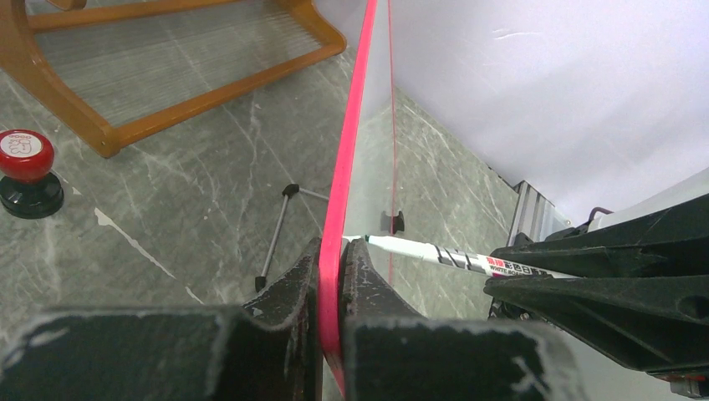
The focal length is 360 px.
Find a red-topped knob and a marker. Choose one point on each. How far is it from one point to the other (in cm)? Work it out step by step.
Red-topped knob: at (25, 146), depth ≈ 26.4 cm
Marker: at (491, 266), depth ≈ 17.8 cm
Offset in the image plane ≈ 32.0 cm
Depth offset = 26.4 - 17.8 = 8.6 cm
Straight-line distance = √(offset in the image plane² + depth offset²) = √(32.0² + 8.6²) = 33.1 cm
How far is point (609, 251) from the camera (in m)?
0.16
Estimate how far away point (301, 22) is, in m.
0.71
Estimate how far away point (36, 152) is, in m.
0.27
